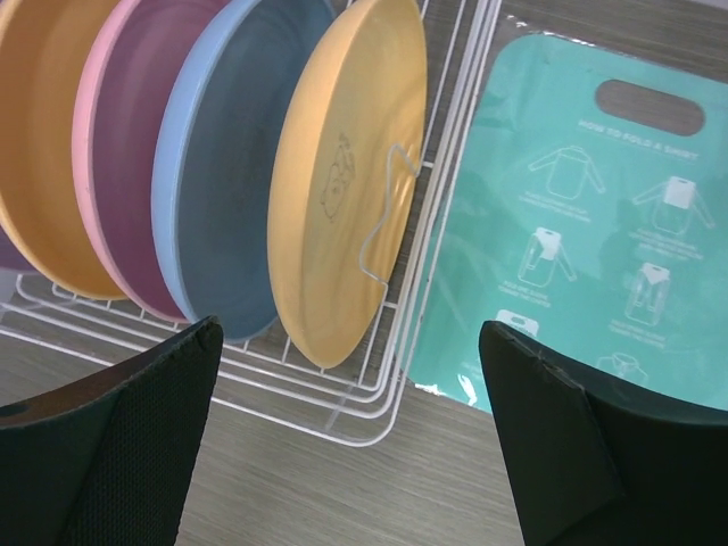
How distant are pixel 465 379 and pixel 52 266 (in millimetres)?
272

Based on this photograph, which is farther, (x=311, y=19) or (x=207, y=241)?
(x=311, y=19)

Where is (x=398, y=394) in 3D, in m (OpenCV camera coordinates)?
(0.025, 0.090, 0.339)

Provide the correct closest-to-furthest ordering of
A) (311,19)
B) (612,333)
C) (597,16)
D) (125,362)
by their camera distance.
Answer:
1. (125,362)
2. (311,19)
3. (612,333)
4. (597,16)

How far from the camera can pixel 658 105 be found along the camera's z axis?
34.4 cm

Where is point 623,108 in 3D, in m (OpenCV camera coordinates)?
(0.203, -0.131, 0.346)

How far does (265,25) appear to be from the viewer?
21.4 cm

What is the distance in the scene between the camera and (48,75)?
202mm

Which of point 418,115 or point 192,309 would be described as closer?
point 192,309

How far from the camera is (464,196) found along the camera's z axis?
0.351m

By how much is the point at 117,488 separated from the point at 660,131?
0.406 metres

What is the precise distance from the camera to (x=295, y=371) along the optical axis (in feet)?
1.144

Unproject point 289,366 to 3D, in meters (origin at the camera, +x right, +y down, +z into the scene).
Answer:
(-0.059, 0.071, 0.349)

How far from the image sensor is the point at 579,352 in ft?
1.077

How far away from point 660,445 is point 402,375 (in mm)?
282

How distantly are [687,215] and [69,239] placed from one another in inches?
16.16

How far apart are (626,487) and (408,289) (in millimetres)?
276

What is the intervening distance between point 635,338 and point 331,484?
250mm

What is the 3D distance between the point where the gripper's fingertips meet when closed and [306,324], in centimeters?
4.7

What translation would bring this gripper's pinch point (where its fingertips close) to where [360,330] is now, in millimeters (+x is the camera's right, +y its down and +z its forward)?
(0, 17, 135)

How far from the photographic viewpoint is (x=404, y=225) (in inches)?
12.97

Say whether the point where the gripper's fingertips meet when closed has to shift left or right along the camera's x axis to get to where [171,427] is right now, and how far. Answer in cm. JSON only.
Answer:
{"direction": "left", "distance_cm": 4.3}

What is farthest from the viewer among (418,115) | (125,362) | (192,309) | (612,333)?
(612,333)

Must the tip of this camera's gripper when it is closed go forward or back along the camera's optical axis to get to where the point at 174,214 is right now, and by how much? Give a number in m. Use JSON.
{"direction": "forward", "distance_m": 0.028}

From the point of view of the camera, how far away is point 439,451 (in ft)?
1.085

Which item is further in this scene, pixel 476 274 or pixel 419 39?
pixel 476 274

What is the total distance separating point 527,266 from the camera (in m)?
0.340
